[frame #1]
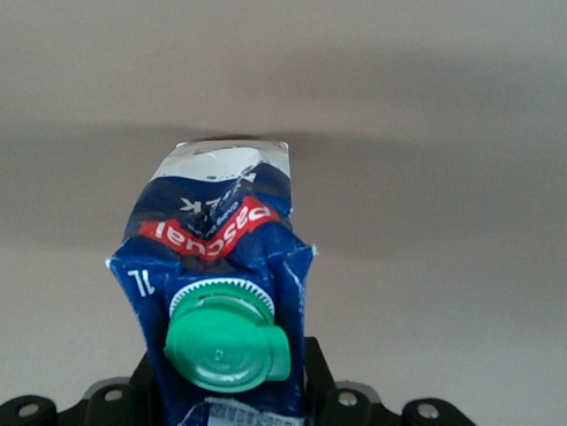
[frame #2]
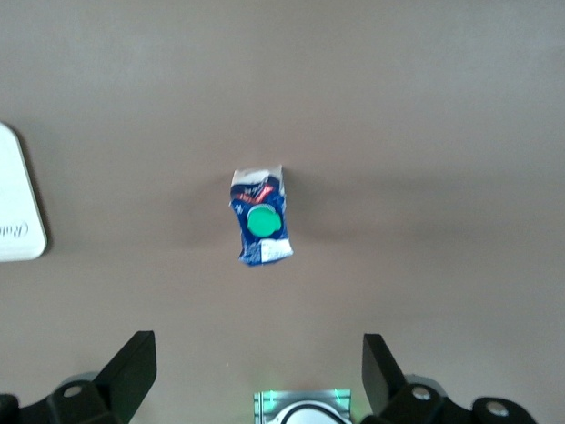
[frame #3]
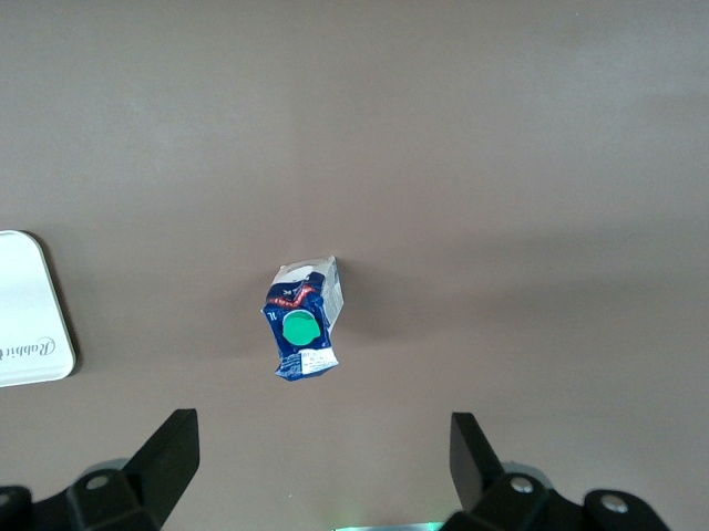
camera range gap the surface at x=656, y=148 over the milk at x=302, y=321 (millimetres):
150
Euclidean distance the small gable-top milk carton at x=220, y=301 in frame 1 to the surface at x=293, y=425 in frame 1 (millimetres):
46
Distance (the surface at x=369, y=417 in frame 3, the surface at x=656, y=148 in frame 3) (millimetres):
538
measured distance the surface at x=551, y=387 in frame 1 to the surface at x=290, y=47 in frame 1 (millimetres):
447
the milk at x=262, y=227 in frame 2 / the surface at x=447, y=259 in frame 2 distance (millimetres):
399
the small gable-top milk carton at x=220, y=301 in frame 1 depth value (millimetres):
119
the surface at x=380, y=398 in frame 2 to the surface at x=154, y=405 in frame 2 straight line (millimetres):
722
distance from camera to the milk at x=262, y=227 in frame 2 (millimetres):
379
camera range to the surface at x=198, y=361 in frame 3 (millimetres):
621
